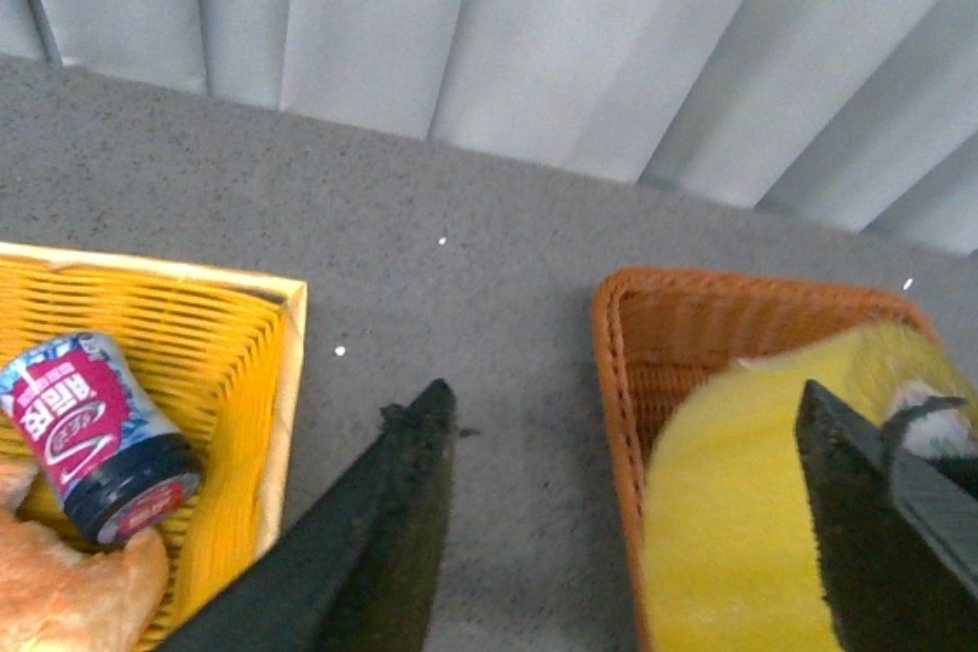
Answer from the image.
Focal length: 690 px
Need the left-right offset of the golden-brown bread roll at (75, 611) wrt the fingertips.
18 centimeters to the left

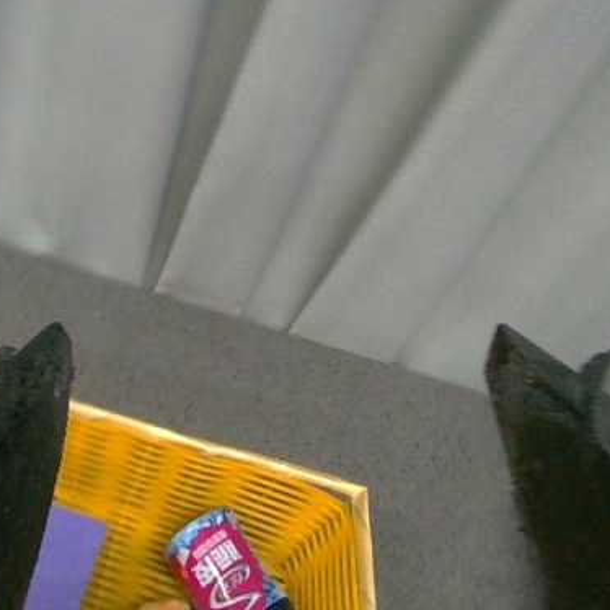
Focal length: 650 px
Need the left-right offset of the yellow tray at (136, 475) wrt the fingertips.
6 centimeters to the left

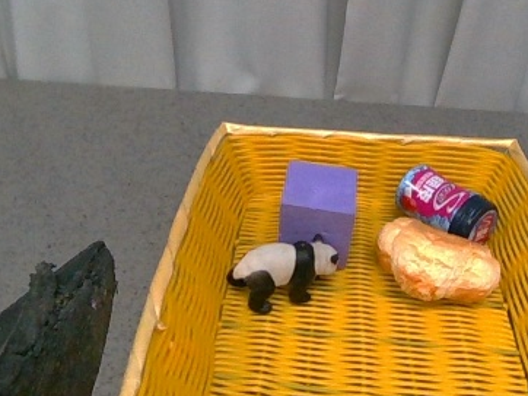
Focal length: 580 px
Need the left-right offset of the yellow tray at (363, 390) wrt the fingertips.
3 centimeters to the right

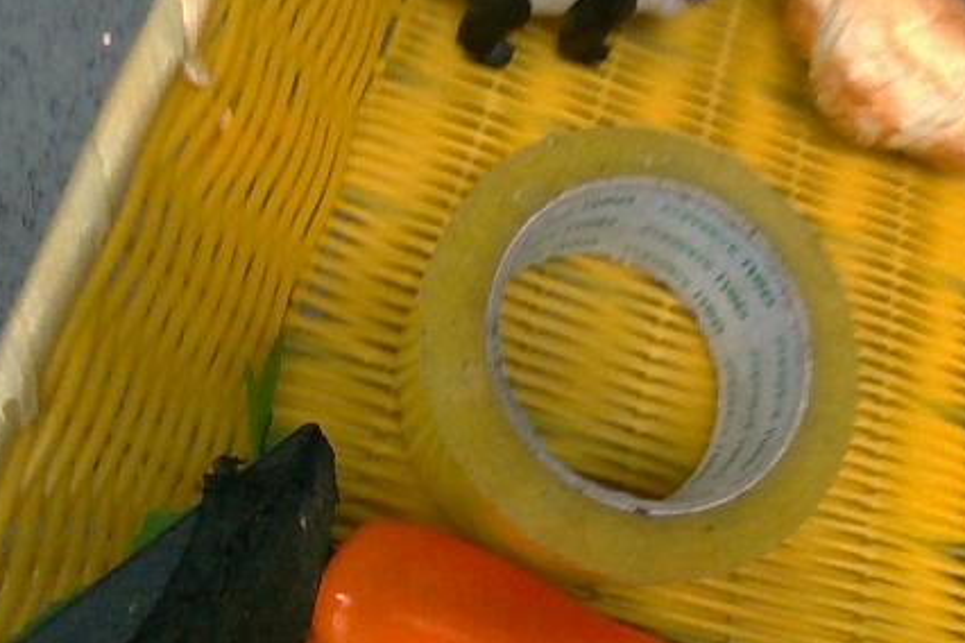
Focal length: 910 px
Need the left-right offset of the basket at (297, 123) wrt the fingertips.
9 centimeters to the left

